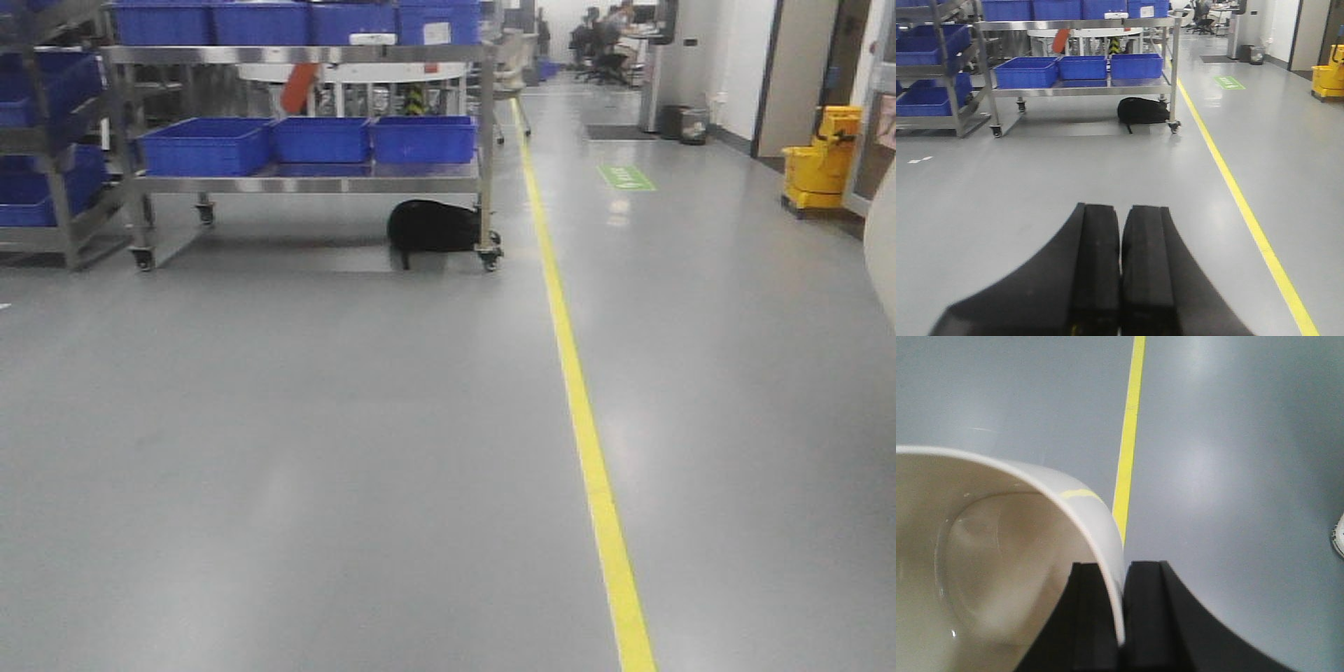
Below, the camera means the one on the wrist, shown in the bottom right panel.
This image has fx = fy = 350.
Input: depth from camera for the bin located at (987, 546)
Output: 7.5 in
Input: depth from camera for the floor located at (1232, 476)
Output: 53.6 in
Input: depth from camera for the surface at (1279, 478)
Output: 53.9 in
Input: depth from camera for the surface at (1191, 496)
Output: 51.6 in
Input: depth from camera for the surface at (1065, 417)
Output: 58.2 in
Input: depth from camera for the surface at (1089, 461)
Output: 54.6 in
